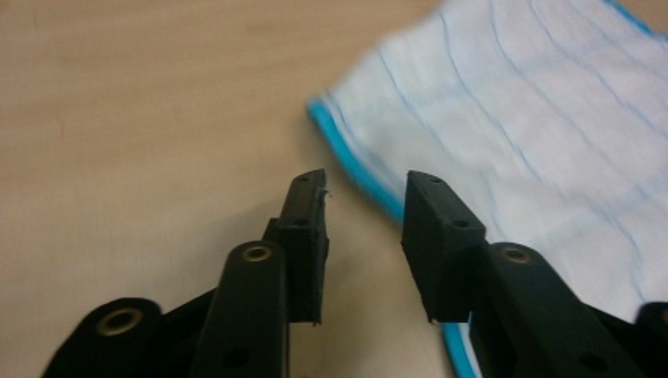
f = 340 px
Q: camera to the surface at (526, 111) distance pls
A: 183 millimetres
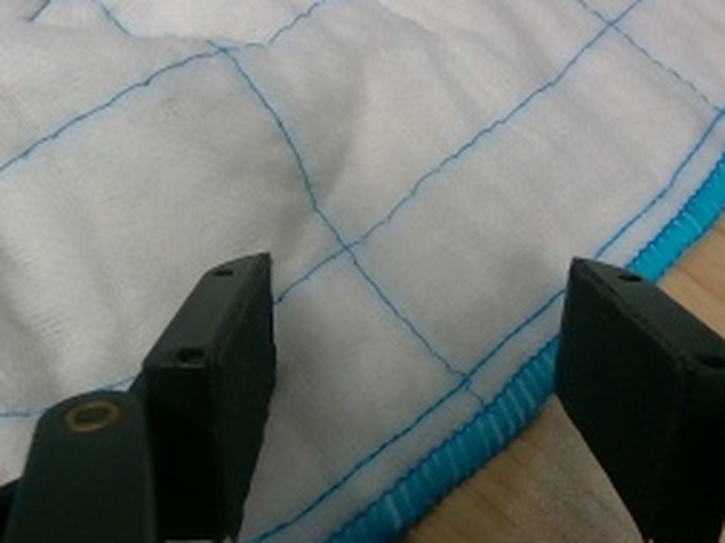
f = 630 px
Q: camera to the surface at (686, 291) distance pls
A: 127 millimetres
